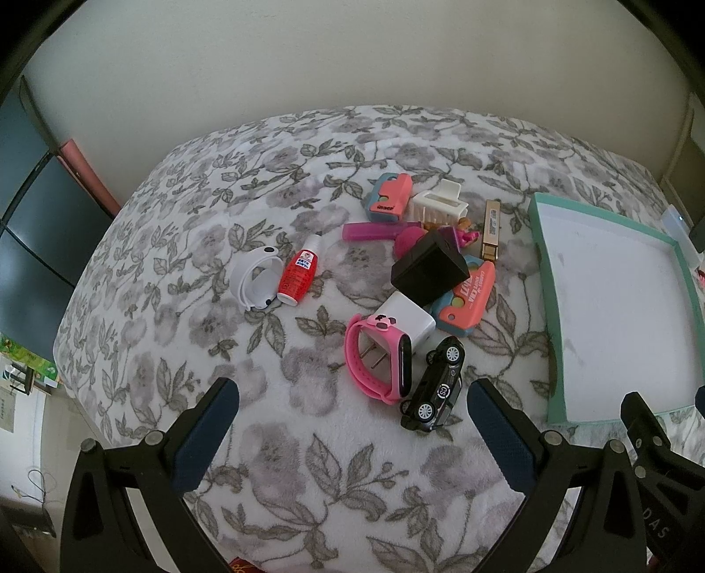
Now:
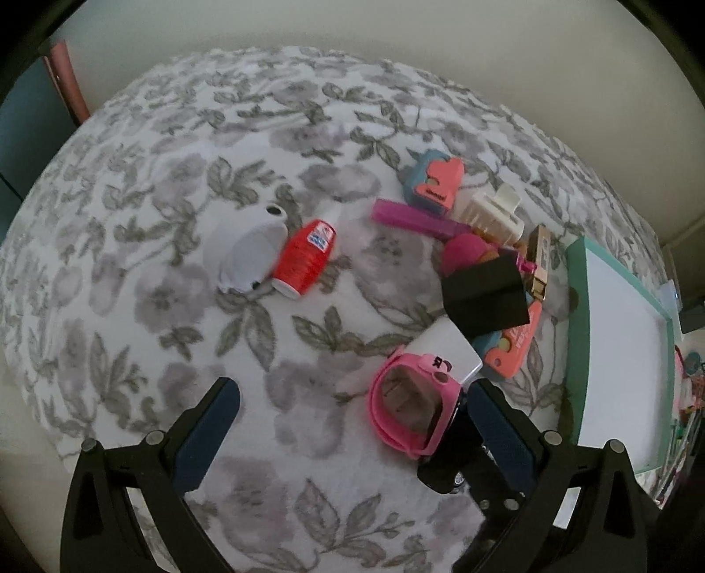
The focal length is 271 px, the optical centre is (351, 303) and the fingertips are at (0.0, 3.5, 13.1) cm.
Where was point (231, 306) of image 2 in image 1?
[255, 319]
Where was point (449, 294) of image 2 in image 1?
[394, 273]
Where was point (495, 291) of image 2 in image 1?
[421, 260]
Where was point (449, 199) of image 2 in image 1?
[397, 207]
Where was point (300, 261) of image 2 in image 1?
[292, 278]
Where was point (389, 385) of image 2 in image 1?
[367, 352]
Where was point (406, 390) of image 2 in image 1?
[380, 352]
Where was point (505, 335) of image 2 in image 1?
[456, 294]
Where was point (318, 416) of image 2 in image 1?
[318, 383]
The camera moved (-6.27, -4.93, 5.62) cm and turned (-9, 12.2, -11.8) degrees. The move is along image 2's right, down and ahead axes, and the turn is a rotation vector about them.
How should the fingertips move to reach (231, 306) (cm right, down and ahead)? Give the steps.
Match in image 1: (255, 319)
Lens distortion: small
Without the rotation = (255, 319) rotated by (9, -12.2, 11.8) degrees = (186, 247)
Shift in y = 247 - 306 = -59 px
Pixels from centre = 247 - 303 = -56 px
Depth = (focal length * move down - pixels from centre * move ahead) / shift = (271 * (-4.93) - (-56) * 5.62) / (-59) = (-1336.03 - (-314.72)) / (-59) = -1021.31 / (-59) = 17.3 cm
Right of the camera ~ -8.2 cm
Down from the camera ~ 0.2 cm
From the fingertips = (right, down, depth) - fingertips = (-8.2, 0.2, 17.3) - (0.0, 3.5, 13.1) = (-8.2, -3.3, 4.2) cm
Would the fingertips close on that exact spot? no
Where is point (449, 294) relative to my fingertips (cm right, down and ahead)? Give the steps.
Match in image 1: (394, 273)
Lens distortion: small
Without the rotation = (394, 273) rotated by (9, -12.2, 11.8) degrees = (346, 233)
Shift in x = 346 - 449 = -103 px
Pixels from centre = 346 - 351 = -5 px
Depth = (focal length * move right - pixels from centre * move ahead) / shift = (271 * (-6.27) - (-5) * 5.62) / (-103) = (-1699.17 - (-28.1)) / (-103) = -1671.07 / (-103) = 16.2 cm
Right of the camera ~ 6.1 cm
Down from the camera ~ -0.6 cm
From the fingertips = (right, down, depth) - fingertips = (6.1, -0.6, 16.2) - (0.0, 3.5, 13.1) = (6.1, -4.1, 3.1) cm
Would the fingertips close on that exact spot? no
